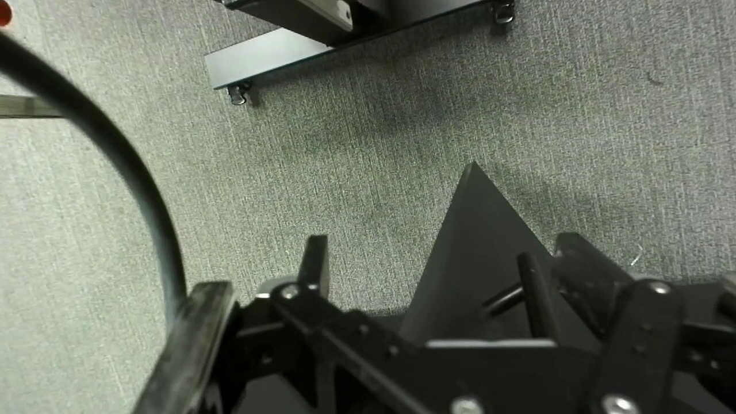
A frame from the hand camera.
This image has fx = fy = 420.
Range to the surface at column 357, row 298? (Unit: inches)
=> Roughly 39.0 inches
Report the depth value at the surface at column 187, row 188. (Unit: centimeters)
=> Roughly 105.0 centimeters
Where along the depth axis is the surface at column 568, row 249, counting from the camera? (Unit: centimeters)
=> Roughly 15.2 centimeters
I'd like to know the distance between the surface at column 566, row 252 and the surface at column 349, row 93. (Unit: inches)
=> Roughly 31.0 inches
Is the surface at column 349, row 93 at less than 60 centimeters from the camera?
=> No
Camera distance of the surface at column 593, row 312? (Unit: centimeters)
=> Roughly 13.6 centimeters
